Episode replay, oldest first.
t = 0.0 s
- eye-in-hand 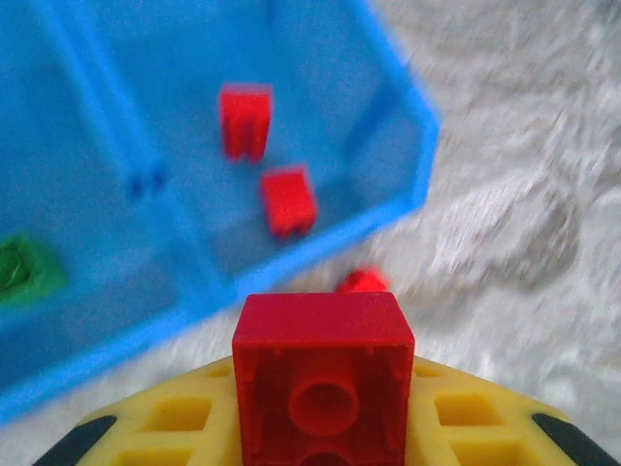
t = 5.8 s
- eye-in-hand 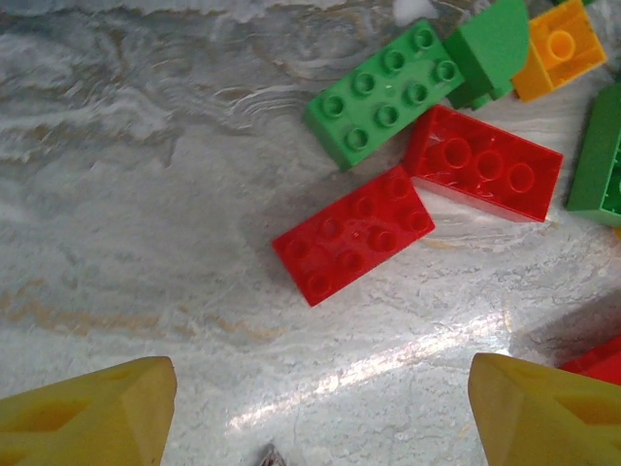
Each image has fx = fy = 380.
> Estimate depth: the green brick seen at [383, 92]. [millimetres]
around 157 mm
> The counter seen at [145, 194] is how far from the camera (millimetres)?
around 162 mm
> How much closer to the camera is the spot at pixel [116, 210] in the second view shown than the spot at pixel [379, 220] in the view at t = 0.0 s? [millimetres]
89 mm
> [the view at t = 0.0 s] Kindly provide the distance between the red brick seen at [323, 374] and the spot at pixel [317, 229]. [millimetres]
around 235 mm
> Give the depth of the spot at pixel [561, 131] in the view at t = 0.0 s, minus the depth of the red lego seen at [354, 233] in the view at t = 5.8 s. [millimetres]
210 mm
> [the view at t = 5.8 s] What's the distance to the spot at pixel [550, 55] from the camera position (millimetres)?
around 166 mm
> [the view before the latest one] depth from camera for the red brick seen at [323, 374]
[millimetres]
around 60 mm
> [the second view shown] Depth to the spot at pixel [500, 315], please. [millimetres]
around 188 mm
